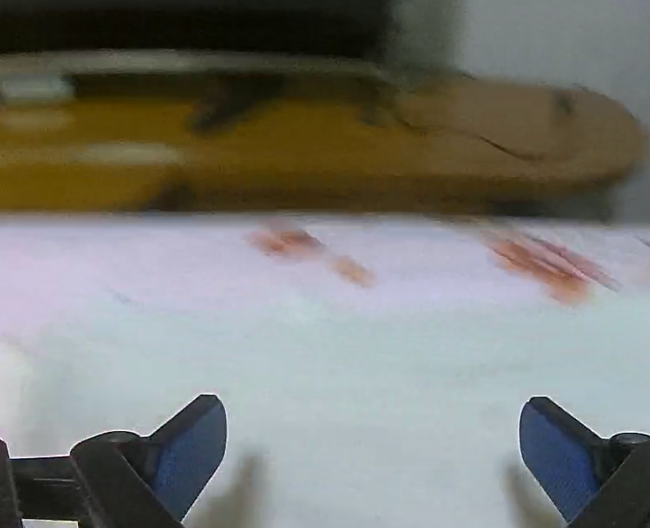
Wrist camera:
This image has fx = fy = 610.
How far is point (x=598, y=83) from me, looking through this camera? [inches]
40.7 in.
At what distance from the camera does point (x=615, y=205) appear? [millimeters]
1176 mm.
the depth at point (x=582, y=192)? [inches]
27.4 in.
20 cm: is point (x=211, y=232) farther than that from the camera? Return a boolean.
True
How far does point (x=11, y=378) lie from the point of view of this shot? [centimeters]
22.6 cm.
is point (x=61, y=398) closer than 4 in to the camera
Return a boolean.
False
